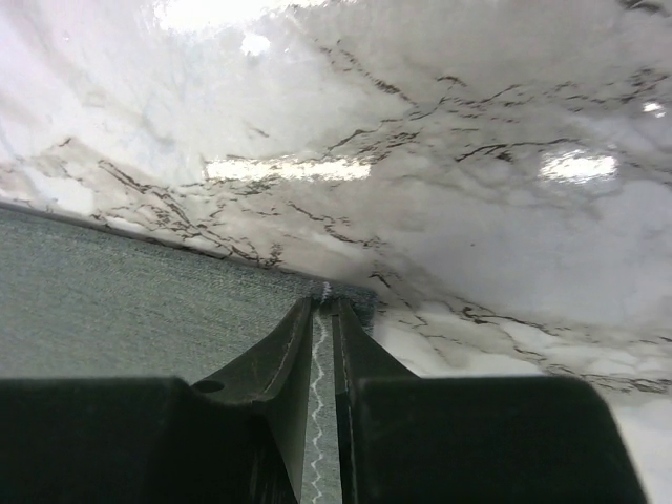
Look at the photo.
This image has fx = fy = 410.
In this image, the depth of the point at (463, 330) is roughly 14.6 cm.
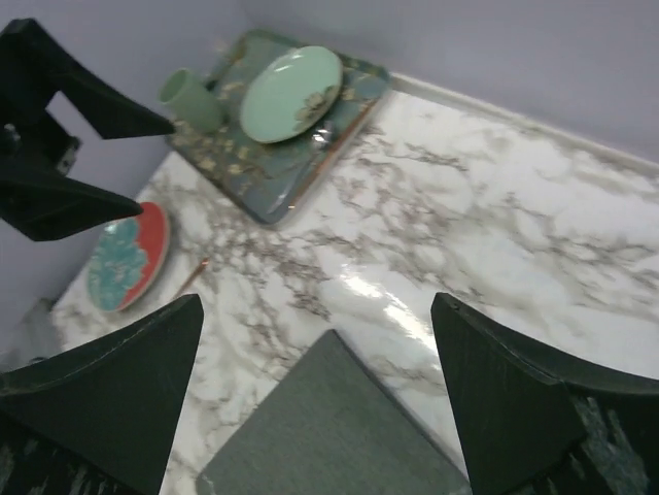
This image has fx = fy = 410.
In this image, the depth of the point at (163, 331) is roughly 11.5 cm.
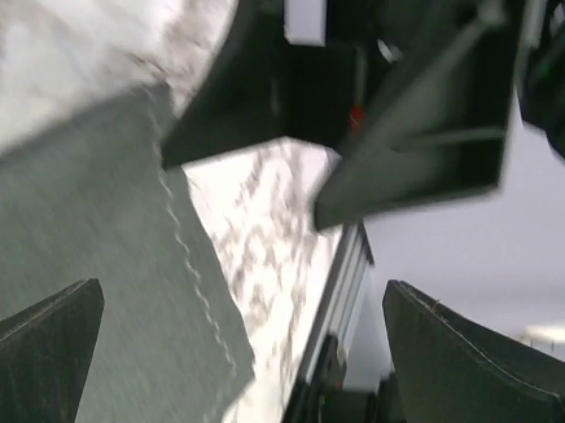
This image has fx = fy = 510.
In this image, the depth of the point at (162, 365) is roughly 33.2 cm.
